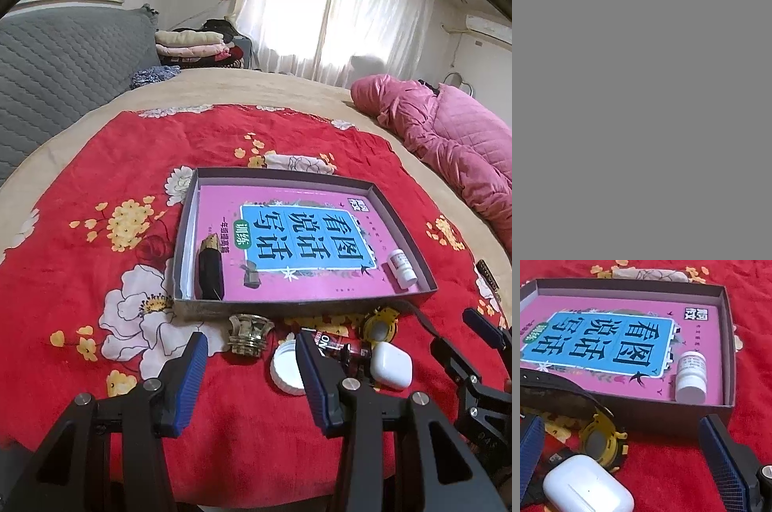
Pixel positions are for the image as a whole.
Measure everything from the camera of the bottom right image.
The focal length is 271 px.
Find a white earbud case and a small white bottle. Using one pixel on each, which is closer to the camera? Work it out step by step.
White earbud case: pixel (589, 500), depth: about 15.1 cm
Small white bottle: pixel (691, 376), depth: about 21.3 cm
Compare the depths: 15.1 < 21.3
Closer: white earbud case
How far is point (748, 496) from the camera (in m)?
0.065
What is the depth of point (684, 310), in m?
0.358
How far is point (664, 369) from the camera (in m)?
0.263
